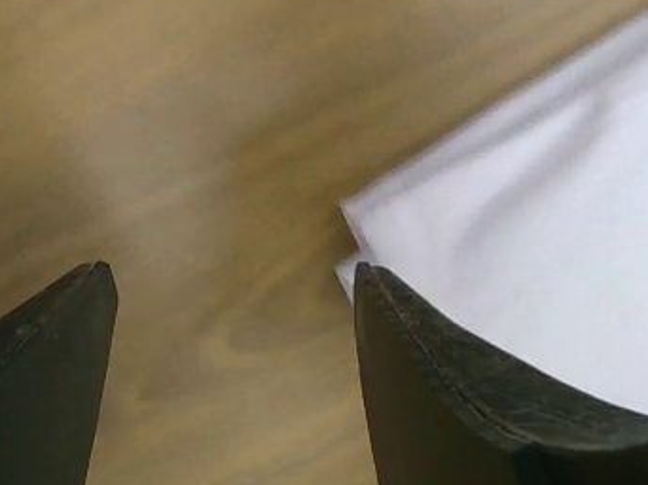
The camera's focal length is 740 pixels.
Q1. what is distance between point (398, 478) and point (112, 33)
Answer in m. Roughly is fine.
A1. ~0.17 m

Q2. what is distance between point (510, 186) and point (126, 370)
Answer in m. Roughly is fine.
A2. ~0.14 m

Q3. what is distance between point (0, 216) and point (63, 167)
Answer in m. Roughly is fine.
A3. ~0.03 m

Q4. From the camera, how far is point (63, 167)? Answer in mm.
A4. ~235 mm

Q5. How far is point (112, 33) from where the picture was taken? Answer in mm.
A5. ~226 mm

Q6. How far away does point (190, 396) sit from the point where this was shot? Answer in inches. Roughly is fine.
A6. ~10 in

